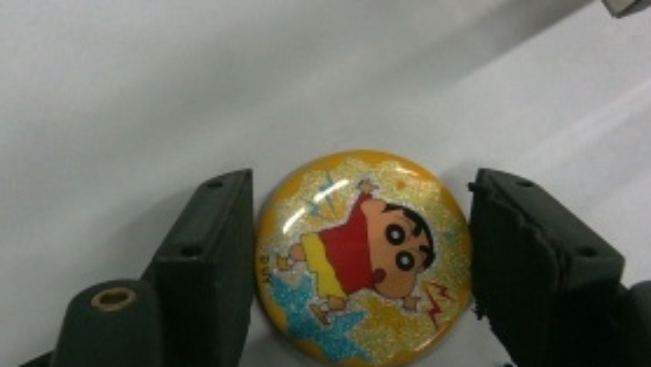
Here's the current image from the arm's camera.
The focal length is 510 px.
Operator: how far is it the round yellow badge at [359, 258] to the white table sheet at [55, 54]
Answer in centimetres.
Robot: ~8.4 cm
Operator: Is the white table sheet at [55, 54] nearer to the point the photo was taken from than the round yellow badge at [359, 258]?
Robot: No
Operator: Give me the direct distance from the spot at pixel [642, 80] to the spot at pixel [207, 284]. Answer in centimetres.
Robot: ~10.8 cm
Operator: At what distance from the camera does the spot at pixel [48, 153] appear? Answer in centimetres.
Robot: ~10.9 cm
Operator: Find the depth of the spot at pixel [420, 232]. Answer in centimetres.
Robot: ~9.1 cm
Operator: camera distance: the spot at pixel [148, 125] less than the spot at pixel [207, 284]?
Robot: No
Operator: The spot at pixel [148, 125] and the spot at pixel [549, 206]: distance? Answer in centimetres.
Robot: ~8.2 cm
